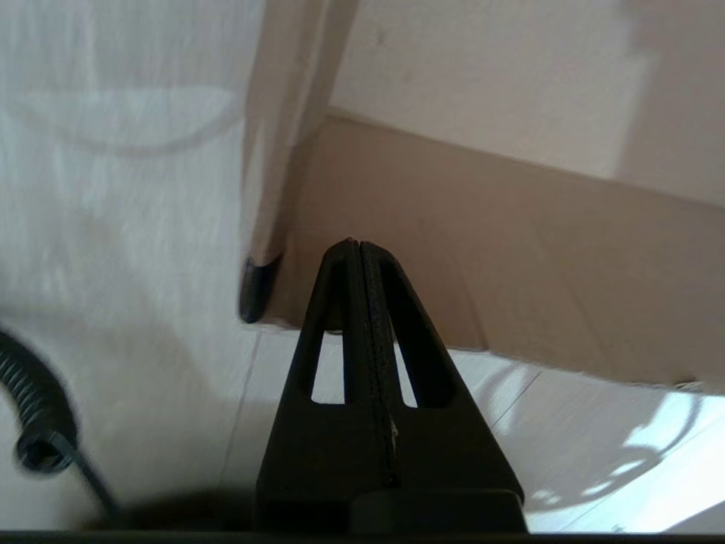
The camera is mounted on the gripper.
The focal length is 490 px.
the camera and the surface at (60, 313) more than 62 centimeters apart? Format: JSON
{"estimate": false}

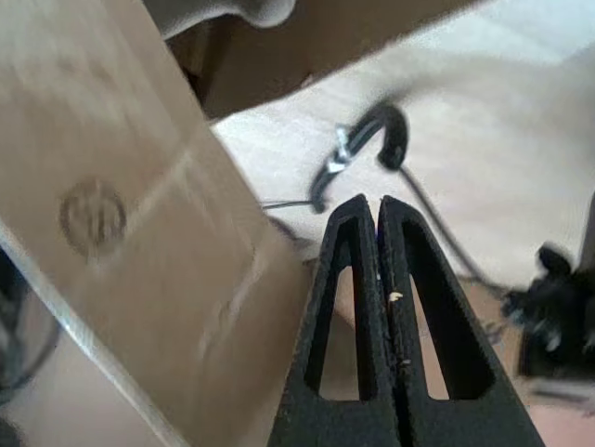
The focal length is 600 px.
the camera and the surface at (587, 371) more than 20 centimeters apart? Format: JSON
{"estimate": true}

